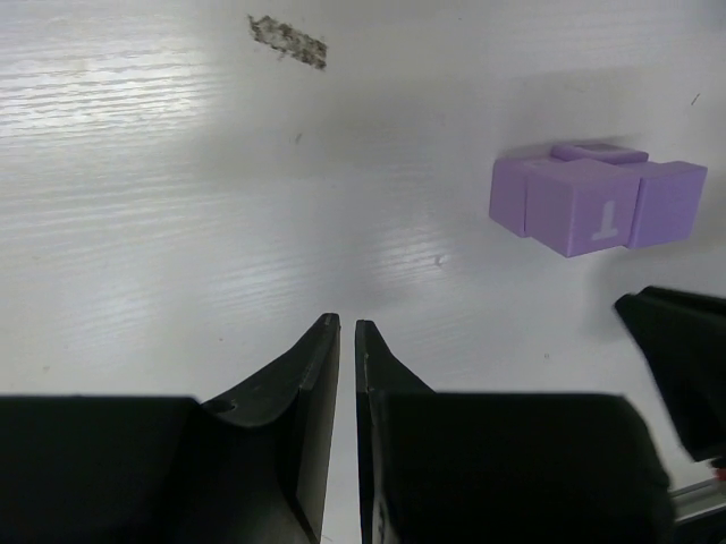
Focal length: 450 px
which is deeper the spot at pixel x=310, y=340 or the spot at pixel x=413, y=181 spot at pixel x=413, y=181
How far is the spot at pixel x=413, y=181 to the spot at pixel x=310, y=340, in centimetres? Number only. 11.5
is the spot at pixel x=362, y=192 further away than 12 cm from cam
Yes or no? Yes
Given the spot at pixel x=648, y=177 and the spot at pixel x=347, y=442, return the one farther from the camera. spot at pixel x=347, y=442
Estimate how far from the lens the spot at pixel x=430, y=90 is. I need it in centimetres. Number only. 19.2
